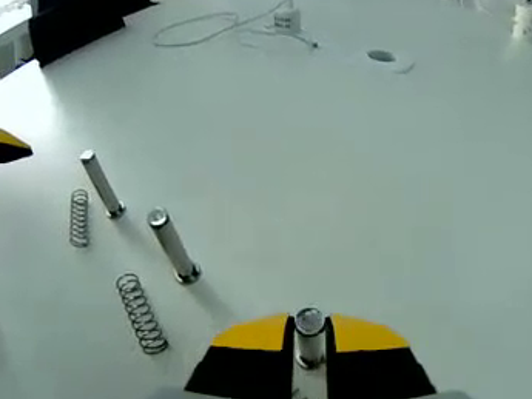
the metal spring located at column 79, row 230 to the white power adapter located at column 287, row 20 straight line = 42 centimeters
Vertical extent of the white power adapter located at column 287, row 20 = 4 centimeters
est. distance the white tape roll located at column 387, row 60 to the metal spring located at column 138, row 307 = 41 centimeters
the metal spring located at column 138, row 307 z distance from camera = 16 centimeters
